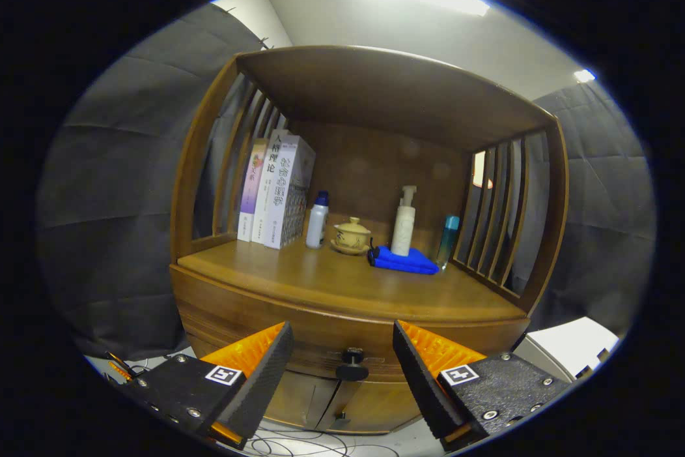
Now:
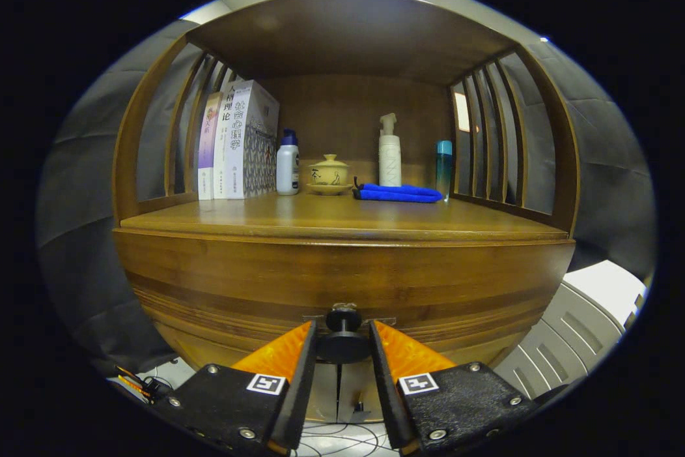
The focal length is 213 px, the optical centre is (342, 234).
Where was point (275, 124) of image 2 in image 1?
[310, 174]
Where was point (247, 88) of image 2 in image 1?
[293, 144]
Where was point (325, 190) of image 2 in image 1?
[345, 251]
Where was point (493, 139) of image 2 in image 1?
[497, 214]
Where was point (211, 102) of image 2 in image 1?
[258, 148]
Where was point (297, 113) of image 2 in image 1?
[331, 165]
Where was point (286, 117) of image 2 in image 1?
[319, 167]
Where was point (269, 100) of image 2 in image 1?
[309, 153]
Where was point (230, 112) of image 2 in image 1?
[275, 165]
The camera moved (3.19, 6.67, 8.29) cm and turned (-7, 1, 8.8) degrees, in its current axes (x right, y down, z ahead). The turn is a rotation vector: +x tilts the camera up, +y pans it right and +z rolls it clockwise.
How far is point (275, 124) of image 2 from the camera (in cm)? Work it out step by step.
Same point in image 1: (310, 174)
Lens distortion: too large to triangulate
Depth ≈ 40.1 cm
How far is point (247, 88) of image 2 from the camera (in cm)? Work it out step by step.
Same point in image 1: (293, 144)
Lens distortion: too large to triangulate
Depth ≈ 25.0 cm
